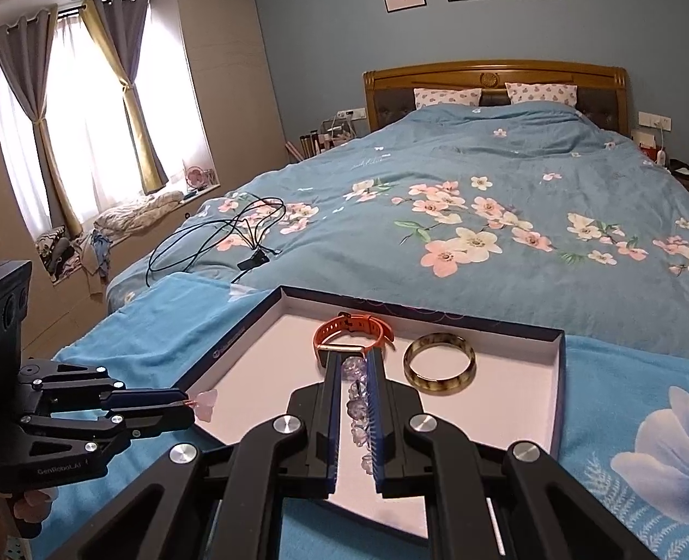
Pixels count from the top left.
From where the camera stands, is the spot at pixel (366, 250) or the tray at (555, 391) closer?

The tray at (555, 391).

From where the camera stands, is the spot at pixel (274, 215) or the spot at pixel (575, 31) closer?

The spot at pixel (274, 215).

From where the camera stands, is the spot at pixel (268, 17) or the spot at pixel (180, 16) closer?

The spot at pixel (180, 16).

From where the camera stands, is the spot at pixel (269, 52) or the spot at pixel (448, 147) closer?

The spot at pixel (448, 147).

